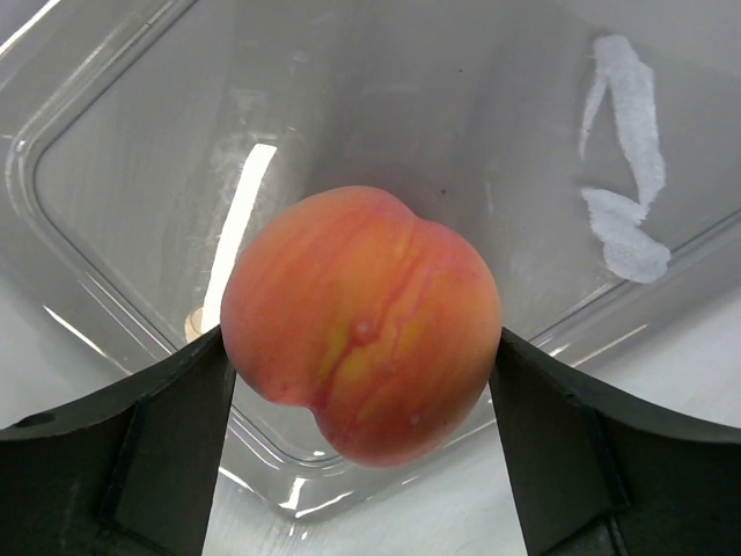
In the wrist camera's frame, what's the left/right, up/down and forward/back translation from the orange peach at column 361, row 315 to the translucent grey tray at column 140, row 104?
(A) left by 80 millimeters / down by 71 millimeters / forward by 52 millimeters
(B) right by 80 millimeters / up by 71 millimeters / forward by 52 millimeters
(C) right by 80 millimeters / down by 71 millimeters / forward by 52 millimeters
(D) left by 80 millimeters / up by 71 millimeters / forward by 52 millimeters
(D)
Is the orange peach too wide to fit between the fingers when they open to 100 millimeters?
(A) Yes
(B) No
(B)
